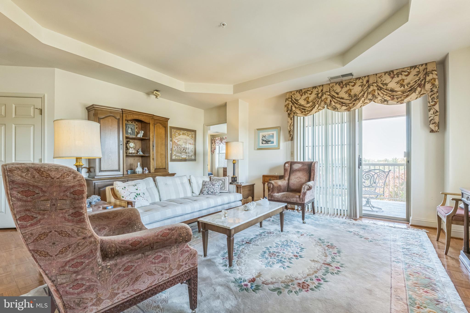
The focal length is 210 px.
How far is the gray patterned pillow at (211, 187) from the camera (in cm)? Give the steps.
Edge pixels: (201, 187), (220, 187)
Real span: about 34.2 cm
Apparent span = 220 - 201 = 19 px
Depth = focal length * real span / apparent span = 210 * 34.2 / 19 = 378.0 cm
